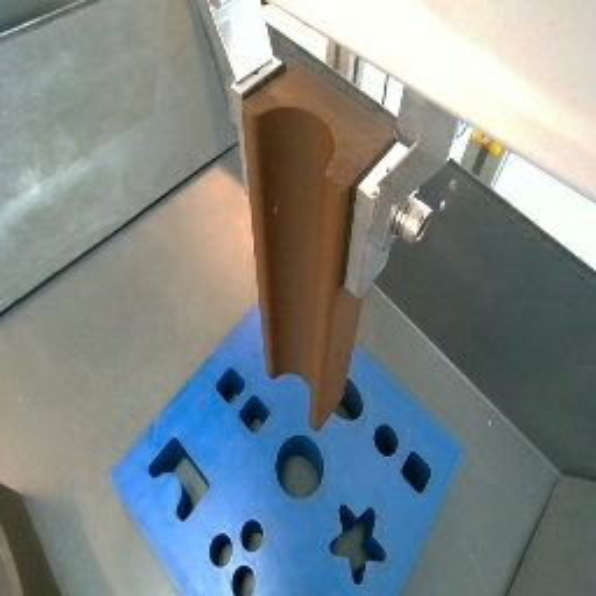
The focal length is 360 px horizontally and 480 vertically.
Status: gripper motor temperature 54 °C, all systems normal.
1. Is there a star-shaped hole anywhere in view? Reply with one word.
Yes
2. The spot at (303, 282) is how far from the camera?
6.8in
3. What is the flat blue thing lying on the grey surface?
It is a blue board with differently shaped holes cut through it.
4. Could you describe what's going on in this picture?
A metal gripper is holding a long brown piece with a rounded groove along its length. Below it, a blue board with cut-out holes lies on the grey floor of a bin-like space with sloping sides. Bright light comes in near the top of the view.
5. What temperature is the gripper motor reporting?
The gripper motor is reporting 54 °C.
